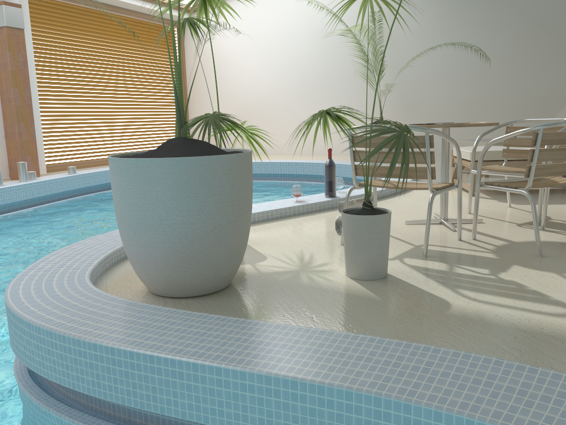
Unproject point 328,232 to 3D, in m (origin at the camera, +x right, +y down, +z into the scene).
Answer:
(0.32, 0.14, 3.63)

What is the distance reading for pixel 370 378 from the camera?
1435 mm

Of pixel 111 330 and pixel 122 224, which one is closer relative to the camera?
pixel 111 330

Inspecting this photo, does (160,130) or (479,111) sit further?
(160,130)

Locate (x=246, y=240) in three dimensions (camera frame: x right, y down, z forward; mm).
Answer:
(-172, 133, 2461)

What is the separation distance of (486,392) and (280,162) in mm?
7578

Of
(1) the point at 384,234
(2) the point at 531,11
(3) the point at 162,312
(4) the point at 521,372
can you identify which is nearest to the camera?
(4) the point at 521,372

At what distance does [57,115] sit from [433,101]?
685cm

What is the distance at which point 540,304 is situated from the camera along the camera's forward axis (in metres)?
2.16

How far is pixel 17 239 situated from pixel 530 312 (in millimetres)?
4508

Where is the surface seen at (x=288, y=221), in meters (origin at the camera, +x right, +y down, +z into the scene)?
(0.04, 0.07, 4.05)

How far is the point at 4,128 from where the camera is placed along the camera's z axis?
7.80 metres

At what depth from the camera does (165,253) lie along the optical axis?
2.23m

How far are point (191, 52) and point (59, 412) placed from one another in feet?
36.1

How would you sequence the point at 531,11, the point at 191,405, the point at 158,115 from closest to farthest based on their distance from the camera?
the point at 191,405
the point at 531,11
the point at 158,115

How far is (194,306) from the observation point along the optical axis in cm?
227

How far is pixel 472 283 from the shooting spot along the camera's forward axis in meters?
2.45

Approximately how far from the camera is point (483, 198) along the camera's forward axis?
484cm

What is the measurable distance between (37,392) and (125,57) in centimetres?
976

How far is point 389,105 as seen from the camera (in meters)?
10.2

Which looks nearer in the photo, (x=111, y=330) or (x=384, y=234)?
(x=111, y=330)

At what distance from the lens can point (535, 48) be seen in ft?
29.4

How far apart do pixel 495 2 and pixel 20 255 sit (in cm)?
858
